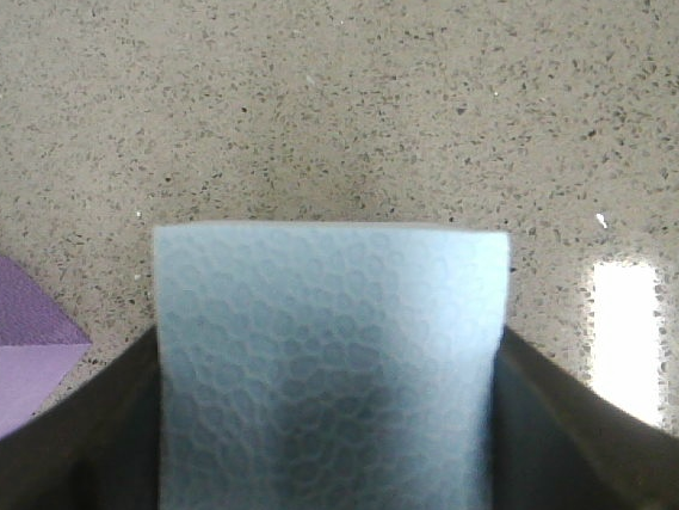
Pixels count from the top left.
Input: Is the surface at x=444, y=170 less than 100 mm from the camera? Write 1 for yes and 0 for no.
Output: 0
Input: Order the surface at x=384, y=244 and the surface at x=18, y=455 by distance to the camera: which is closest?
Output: surface at x=18, y=455
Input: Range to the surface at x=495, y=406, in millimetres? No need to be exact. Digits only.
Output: 101
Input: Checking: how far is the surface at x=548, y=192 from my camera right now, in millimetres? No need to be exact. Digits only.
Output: 228
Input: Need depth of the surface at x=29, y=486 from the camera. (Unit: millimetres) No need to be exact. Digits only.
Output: 64
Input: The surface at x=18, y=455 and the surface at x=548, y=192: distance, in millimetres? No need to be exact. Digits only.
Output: 203
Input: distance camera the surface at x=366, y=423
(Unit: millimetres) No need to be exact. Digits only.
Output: 96
